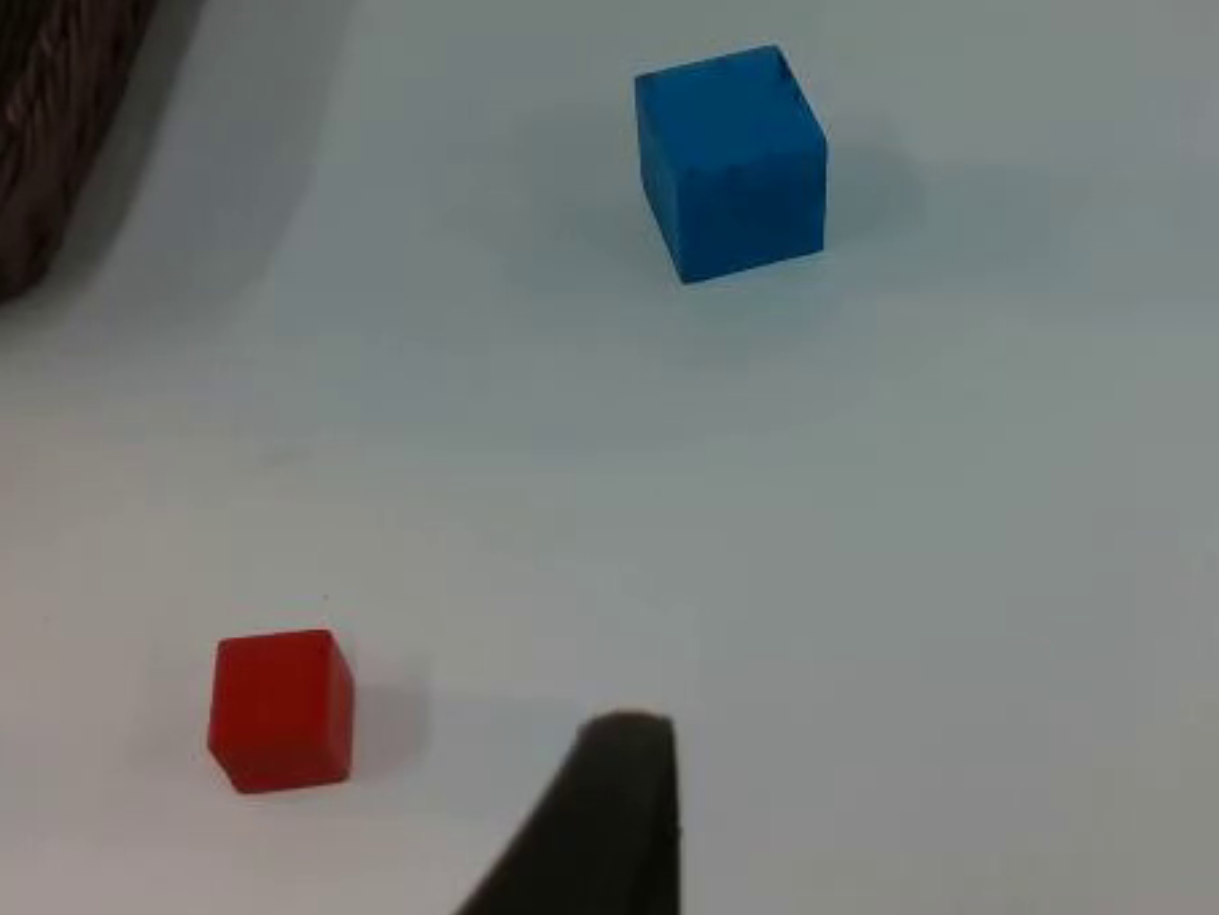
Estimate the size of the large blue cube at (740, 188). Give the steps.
Actual span ≈ 6.8 cm
Opposite edges: (708, 59), (760, 265)
Span in the image = √((760 − 708)² + (265 − 59)²) = 212 px
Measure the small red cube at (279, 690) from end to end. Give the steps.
Actual span ≈ 3.8 cm
Opposite edges: (279, 633), (279, 787)
Span in the image = 787 − 633 = 154 px
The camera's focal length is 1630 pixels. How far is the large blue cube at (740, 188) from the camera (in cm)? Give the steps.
Depth = focal length × actual span / span in the image = 1630 × 6.8 / 212 = 52.3 cm
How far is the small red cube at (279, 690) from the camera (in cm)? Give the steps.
Depth = focal length × actual span / span in the image = 1630 × 3.8 / 154 = 40.2 cm
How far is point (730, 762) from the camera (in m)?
0.421
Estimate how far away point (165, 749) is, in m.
0.428
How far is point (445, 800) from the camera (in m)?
0.417
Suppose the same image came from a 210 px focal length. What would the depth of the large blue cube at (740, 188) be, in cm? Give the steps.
Depth = focal length × actual span / span in the image = 210 × 6.8 / 212 = 6.7 cm
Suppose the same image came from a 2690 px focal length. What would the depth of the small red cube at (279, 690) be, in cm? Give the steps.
Depth = focal length × actual span / span in the image = 2690 × 3.8 / 154 = 66.4 cm
